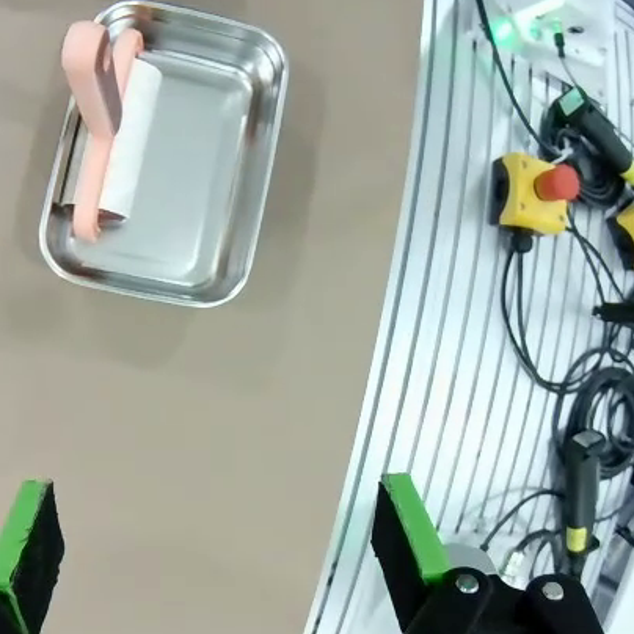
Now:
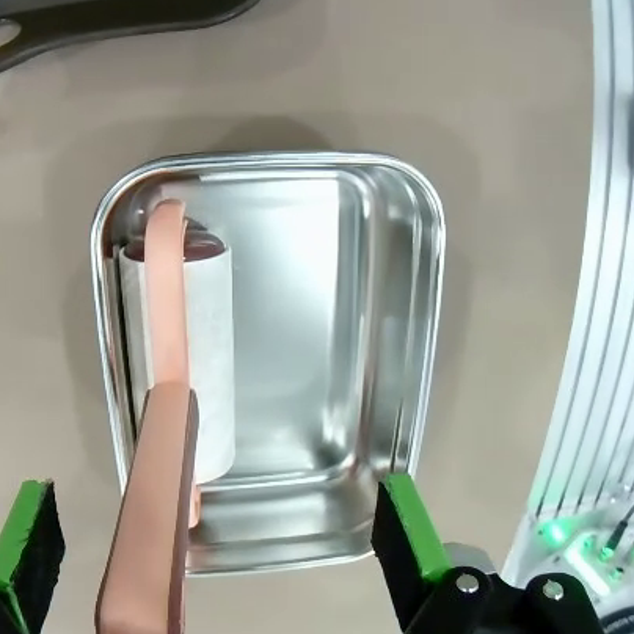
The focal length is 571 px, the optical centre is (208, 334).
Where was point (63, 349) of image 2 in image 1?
[34, 135]
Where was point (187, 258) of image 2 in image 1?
[139, 59]
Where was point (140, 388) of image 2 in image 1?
[87, 124]
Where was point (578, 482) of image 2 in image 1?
[435, 502]
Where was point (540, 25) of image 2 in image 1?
[380, 30]
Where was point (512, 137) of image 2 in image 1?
[352, 85]
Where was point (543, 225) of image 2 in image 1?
[373, 145]
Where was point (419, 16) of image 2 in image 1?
[302, 8]
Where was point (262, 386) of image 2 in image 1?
[159, 197]
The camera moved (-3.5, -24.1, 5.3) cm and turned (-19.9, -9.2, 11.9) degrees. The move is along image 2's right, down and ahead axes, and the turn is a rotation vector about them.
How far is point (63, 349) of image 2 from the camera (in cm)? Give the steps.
Same point in image 1: (34, 135)
Lens distortion: too large to triangulate
Depth by eye: about 26.6 cm
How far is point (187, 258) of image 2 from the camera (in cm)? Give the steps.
Same point in image 1: (139, 59)
Lens distortion: too large to triangulate
Depth by eye: about 20.7 cm
